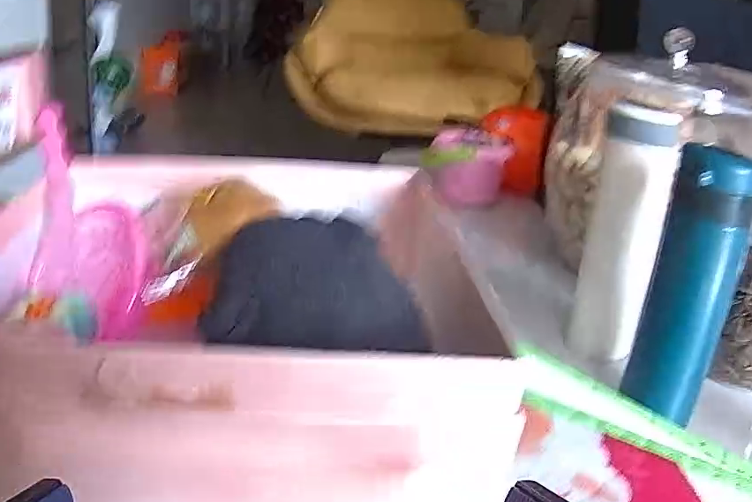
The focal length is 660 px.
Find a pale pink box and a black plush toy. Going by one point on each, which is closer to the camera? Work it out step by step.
Pale pink box: at (186, 440), depth ~ 18.4 cm
Black plush toy: at (313, 285), depth ~ 20.5 cm
Depths: 18.4 < 20.5
Answer: pale pink box
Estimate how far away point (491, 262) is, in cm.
74.4
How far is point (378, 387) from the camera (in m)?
0.175
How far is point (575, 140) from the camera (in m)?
0.794
